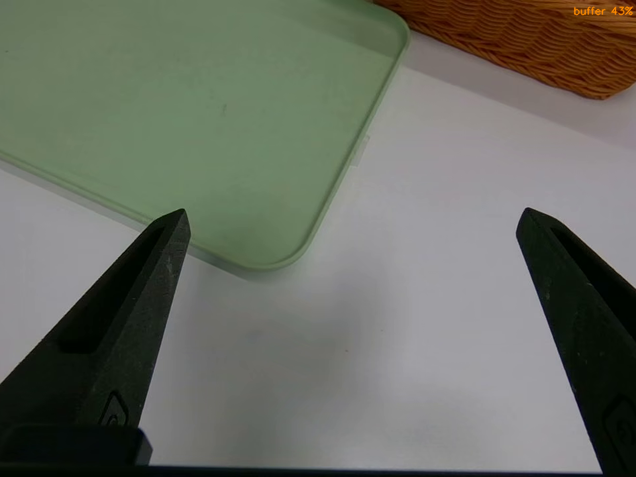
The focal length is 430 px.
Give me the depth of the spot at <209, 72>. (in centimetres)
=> 34.3
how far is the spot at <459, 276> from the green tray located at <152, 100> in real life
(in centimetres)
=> 26.1
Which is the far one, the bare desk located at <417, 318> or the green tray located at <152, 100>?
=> green tray
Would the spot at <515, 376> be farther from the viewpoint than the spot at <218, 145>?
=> No
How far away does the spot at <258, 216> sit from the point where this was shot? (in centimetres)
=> 29.3
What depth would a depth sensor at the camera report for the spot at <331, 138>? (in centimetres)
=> 32.5
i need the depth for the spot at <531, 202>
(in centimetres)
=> 31.6
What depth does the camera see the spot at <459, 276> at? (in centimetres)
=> 28.7
